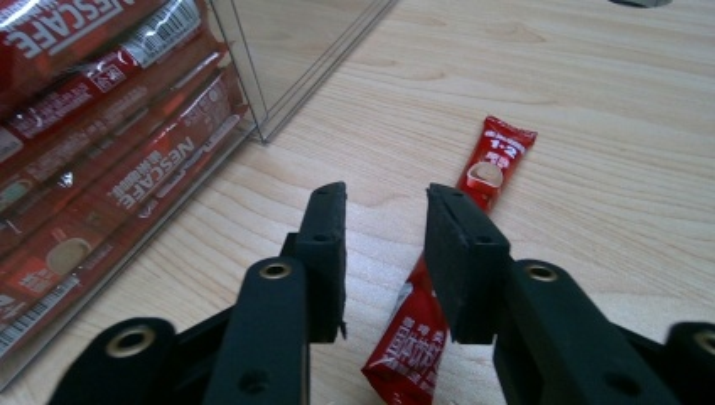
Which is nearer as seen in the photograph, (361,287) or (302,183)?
(361,287)

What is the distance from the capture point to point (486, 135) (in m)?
0.181

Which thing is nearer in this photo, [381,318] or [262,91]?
[381,318]

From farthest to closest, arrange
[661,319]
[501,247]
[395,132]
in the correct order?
[395,132]
[661,319]
[501,247]

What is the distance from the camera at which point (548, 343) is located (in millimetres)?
54

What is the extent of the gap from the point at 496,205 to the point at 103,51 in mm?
161

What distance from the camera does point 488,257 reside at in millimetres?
72

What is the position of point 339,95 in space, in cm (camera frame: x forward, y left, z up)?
(22.0, 1.0, 6.4)

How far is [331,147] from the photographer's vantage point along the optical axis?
0.636 feet

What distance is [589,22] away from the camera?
24.9 centimetres

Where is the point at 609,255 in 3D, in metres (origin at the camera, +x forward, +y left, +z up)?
(0.146, -0.102, -0.022)

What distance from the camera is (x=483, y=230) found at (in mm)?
77

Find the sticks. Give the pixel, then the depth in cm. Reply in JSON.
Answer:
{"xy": [91, 134], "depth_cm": 12.3}

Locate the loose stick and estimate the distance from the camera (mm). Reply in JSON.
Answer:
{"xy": [484, 169], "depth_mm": 165}

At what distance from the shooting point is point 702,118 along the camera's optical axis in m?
0.188

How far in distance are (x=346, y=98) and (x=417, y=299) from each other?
134 millimetres

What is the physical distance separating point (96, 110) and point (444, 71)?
0.183 metres

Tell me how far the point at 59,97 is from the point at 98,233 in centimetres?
5.3

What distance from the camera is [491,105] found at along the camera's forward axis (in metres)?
0.205
